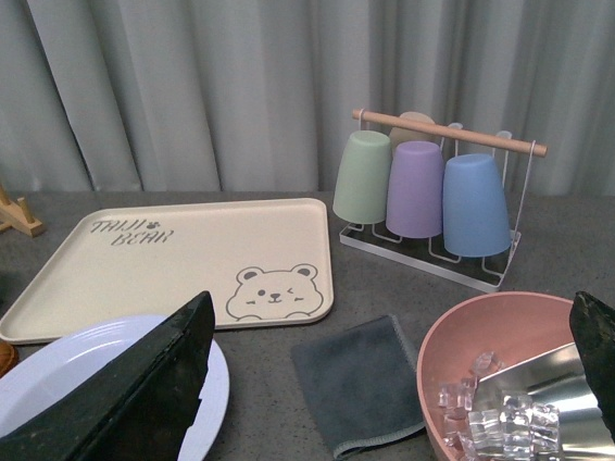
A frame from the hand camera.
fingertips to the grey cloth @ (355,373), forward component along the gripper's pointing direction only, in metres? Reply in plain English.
Approximately 0.212 m.
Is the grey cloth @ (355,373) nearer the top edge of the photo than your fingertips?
No.
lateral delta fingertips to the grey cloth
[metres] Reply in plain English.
0.001 m to the left.
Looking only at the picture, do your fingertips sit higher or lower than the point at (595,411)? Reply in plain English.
In the picture, the fingertips appear higher than the point at (595,411).
